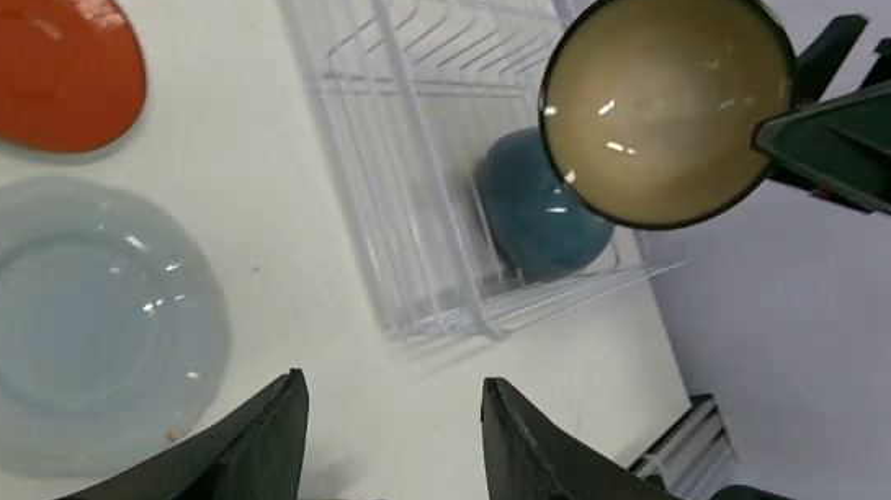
For someone standing in front of the camera and facing it, is the orange-red plate near (12, 36) to their right or left?
right
Within the frame, could more equal-width items be lined up side by side to the right of the pale blue-white plate near (66, 332) than to its left?
yes
